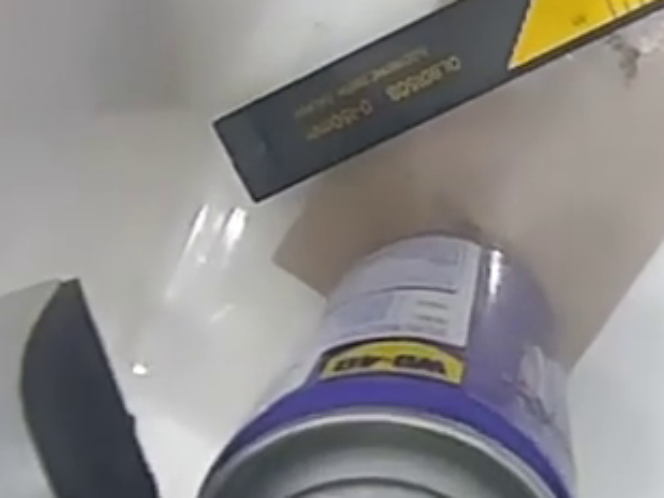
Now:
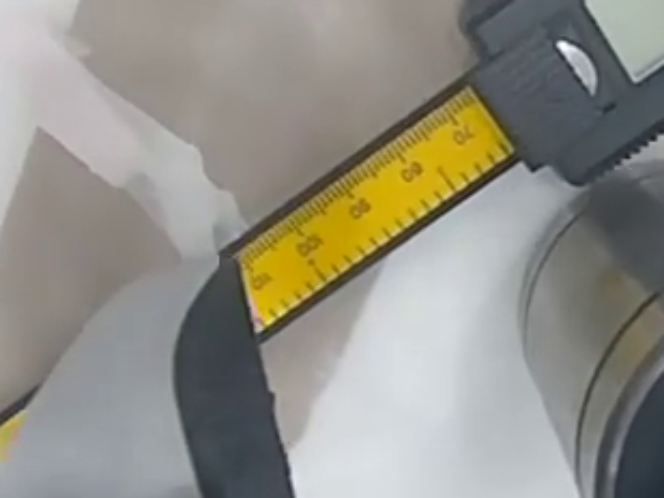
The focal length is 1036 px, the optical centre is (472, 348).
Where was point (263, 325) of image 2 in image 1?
out of view
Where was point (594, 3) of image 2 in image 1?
out of view
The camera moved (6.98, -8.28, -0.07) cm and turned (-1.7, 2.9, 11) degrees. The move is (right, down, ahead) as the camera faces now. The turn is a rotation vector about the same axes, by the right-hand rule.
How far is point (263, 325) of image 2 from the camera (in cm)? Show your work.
In image 1: out of view, so can't triangulate
Depth by eye ≈ 17.1 cm
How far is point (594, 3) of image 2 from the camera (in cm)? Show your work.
In image 1: out of view, so can't triangulate
Depth by eye ≈ 15.0 cm
